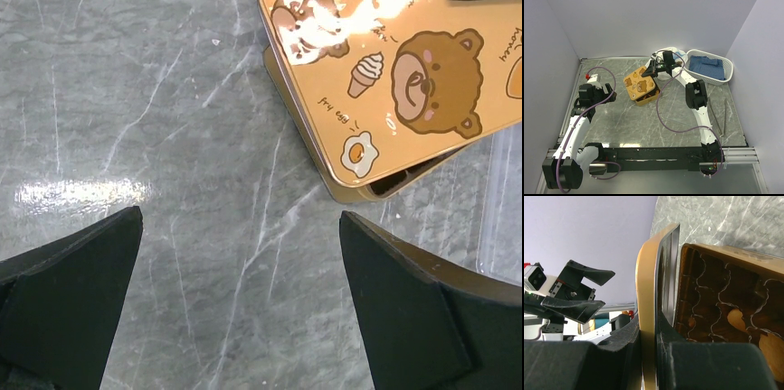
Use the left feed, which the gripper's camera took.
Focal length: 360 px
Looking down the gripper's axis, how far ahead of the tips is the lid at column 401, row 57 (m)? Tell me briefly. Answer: Estimated 0.161 m.
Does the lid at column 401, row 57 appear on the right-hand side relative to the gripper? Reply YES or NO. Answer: YES
